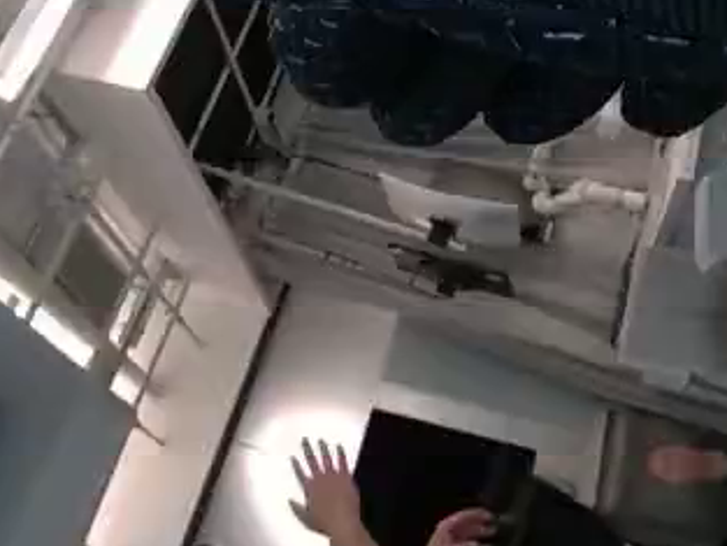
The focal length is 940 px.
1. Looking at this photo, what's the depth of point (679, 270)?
~318.6 cm
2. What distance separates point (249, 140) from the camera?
~521.3 cm
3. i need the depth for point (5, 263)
~342.3 cm
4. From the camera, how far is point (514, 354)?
~458.2 cm
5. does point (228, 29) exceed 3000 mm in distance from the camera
yes
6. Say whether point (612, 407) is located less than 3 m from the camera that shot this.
no
